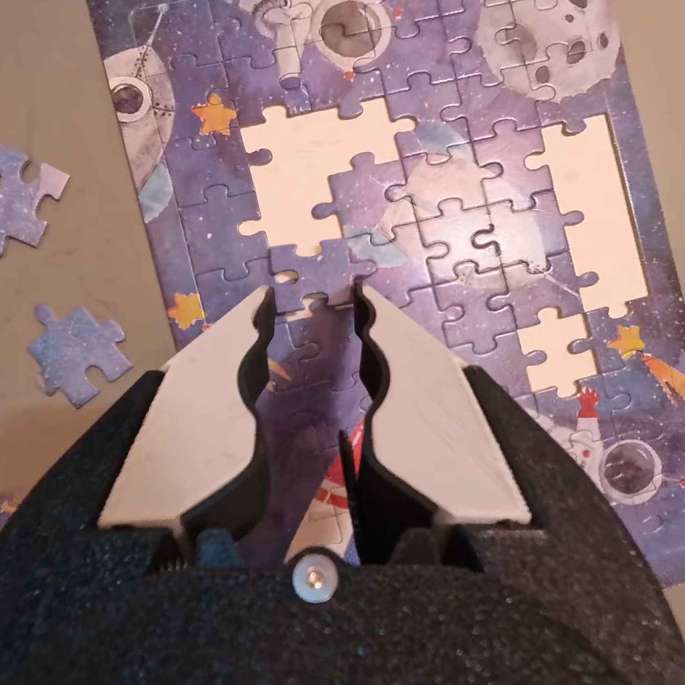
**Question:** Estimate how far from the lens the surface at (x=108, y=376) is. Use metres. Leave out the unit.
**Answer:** 0.152

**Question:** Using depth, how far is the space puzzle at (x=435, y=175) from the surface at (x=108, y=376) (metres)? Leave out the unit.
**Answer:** 0.158

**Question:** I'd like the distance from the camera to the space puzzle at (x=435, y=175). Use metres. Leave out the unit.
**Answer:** 0.166

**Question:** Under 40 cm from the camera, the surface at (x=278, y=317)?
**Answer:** yes

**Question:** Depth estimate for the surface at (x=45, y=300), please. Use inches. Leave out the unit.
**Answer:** 5.8

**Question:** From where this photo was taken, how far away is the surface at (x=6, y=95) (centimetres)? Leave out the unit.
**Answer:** 14.3

